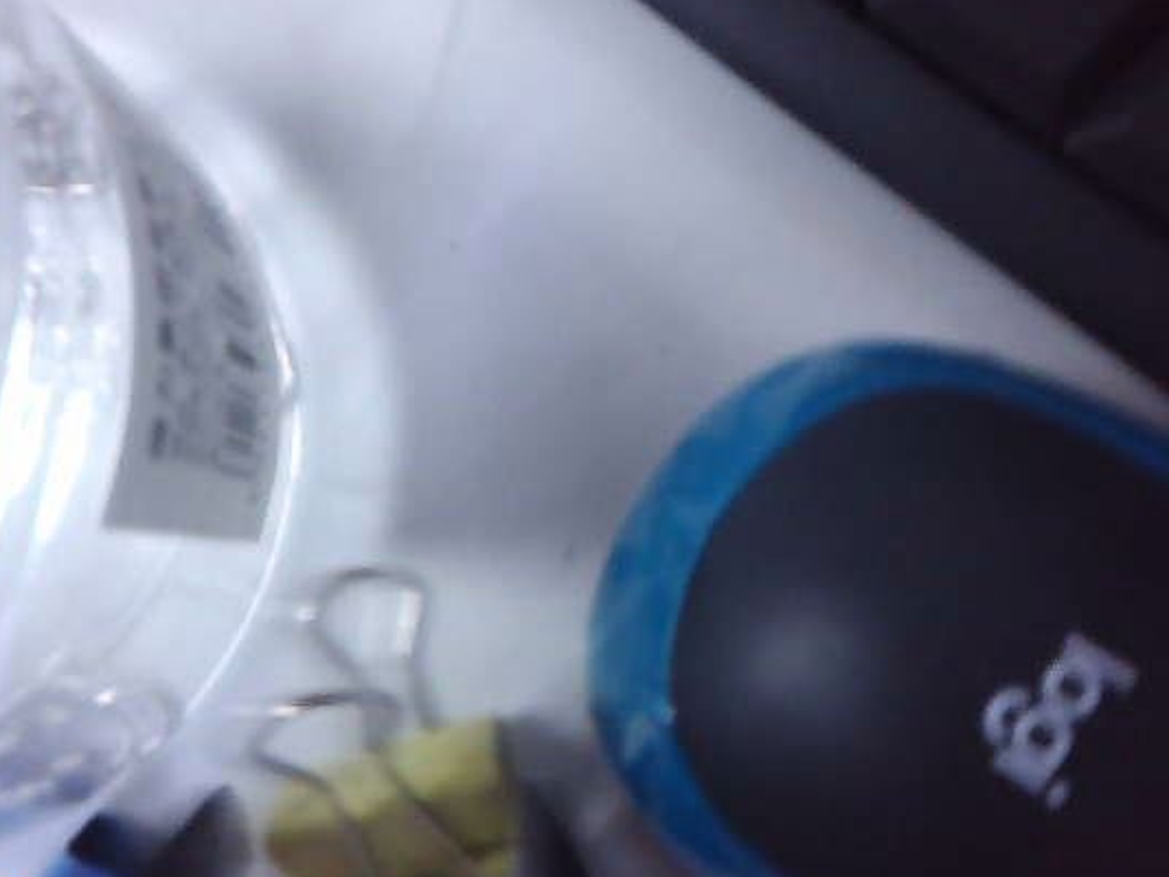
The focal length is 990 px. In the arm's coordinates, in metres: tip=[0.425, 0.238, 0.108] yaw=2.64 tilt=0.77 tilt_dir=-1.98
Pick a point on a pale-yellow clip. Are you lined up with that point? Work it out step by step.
Pale-yellow clip: at (391, 810)
Going straight down, the gripper lands at: (411, 775)
Offset right in the picture ≈ -0.002 m
Offset up in the picture ≈ -0.003 m
Picture right, in the arm's axes = (cos(yaw), sin(yaw)) = (cos(2.64), sin(2.64)) = (-0.877, 0.481)
Picture up, in the arm's axes = (-sin(yaw), cos(yaw)) = (-0.481, -0.877)
Move = offset right × picture right + offset up × picture up = -0.002 × (-0.877, 0.481) + (-0.003) × (-0.481, -0.877) = (0.003, 0.002) m
Goal = tip + move = (0.425, 0.238) + (0.003, 0.002) = (0.428, 0.240) m
Length of the move = √(0.003² + 0.002²) = 0.004 m
Lined up (within 0.02 m)? 0.004 < 0.02, so yes
